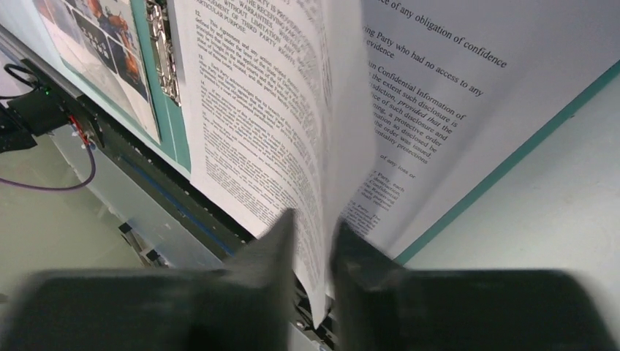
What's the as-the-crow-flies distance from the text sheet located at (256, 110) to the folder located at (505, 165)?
Roughly 0.149 m
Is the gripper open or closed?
Closed, or nearly closed
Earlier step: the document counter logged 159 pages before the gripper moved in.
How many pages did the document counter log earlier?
159 pages
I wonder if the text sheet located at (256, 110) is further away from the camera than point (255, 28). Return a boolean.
True
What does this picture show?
A blurry dark gripper at the bottom of the view is at the edge of some printed white pages, with teal backing behind them on a pale surface.
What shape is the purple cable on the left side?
Long, thin and curved
